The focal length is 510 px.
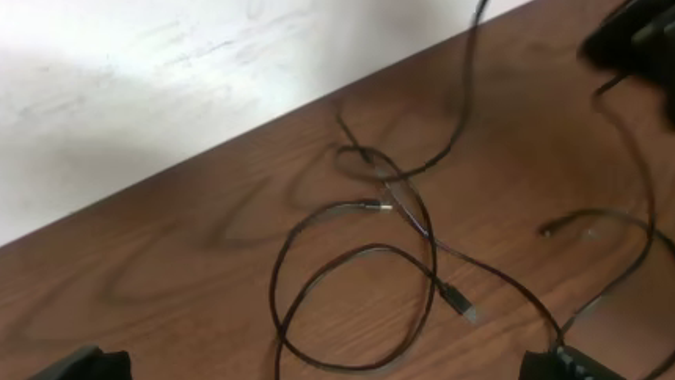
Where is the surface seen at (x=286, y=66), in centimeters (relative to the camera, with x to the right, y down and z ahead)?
(-5.5, -13.2, 54.7)

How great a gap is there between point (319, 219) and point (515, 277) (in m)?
0.212

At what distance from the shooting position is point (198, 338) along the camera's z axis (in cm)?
47.3

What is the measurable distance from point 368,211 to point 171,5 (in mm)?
280

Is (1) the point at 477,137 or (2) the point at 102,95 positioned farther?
(1) the point at 477,137

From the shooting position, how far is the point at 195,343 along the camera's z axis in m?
0.470

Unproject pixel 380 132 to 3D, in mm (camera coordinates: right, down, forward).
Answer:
(51, -68, 609)

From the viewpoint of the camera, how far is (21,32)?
35.0 cm

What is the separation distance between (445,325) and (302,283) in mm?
146

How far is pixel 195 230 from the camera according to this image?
0.528 m

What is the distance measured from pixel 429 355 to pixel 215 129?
0.323 meters

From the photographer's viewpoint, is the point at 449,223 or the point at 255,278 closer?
the point at 255,278

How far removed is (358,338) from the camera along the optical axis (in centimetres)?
48.4

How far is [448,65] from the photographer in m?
0.672

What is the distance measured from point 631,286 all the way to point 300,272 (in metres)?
0.345

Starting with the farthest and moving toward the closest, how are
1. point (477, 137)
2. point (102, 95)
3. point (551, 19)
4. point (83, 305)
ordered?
point (551, 19), point (477, 137), point (83, 305), point (102, 95)

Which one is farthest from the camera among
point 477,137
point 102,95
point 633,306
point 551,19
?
point 551,19

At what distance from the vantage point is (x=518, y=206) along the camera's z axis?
57.1 centimetres

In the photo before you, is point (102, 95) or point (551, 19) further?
point (551, 19)

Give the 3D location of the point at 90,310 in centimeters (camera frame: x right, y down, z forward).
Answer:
(-23.5, 11.4, 47.7)

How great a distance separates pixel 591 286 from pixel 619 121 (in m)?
0.238

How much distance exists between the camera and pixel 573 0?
0.757m

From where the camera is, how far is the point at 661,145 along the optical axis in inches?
24.85
